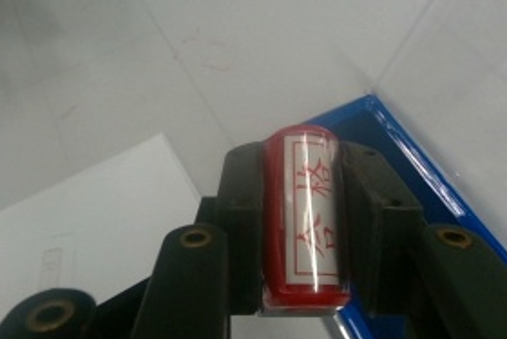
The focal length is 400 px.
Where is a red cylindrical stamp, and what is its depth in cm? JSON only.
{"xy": [305, 256], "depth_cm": 8.2}
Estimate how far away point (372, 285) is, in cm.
7.5
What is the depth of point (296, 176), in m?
0.090
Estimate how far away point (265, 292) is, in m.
0.083
